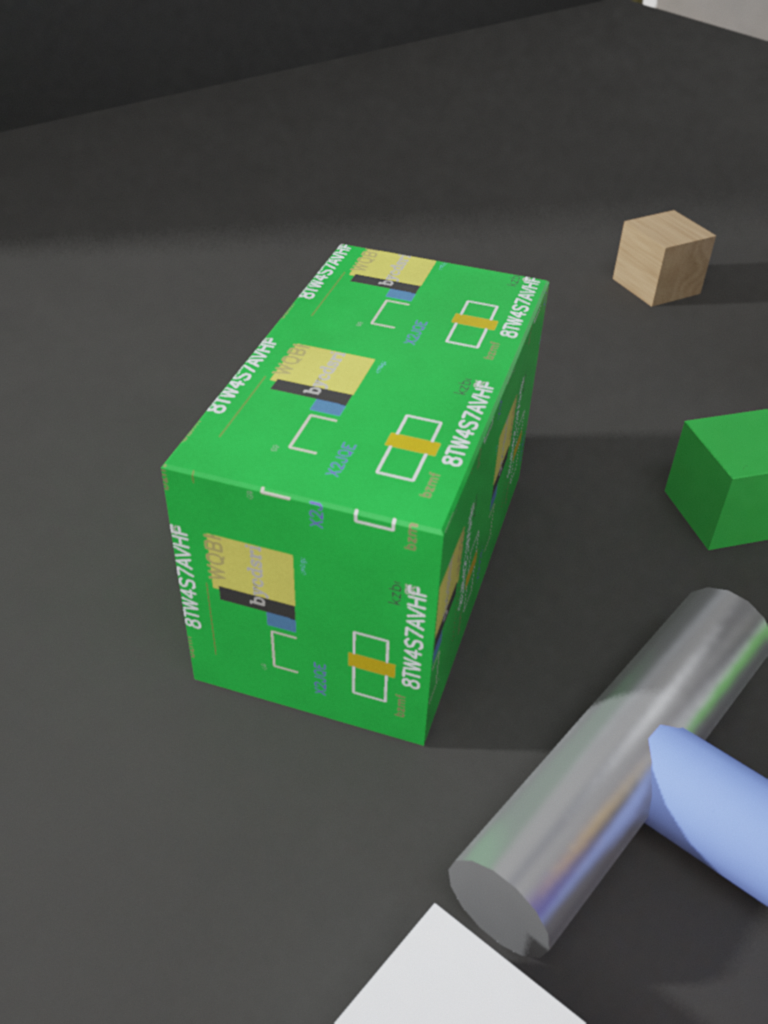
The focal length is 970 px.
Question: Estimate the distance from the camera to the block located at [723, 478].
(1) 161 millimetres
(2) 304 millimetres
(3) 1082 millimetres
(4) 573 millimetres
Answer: 2

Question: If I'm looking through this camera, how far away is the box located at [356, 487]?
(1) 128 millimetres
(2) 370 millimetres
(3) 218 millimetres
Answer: 3

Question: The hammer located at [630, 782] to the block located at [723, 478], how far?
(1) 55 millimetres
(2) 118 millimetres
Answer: 2

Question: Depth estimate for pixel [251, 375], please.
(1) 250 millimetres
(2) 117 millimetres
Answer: 1

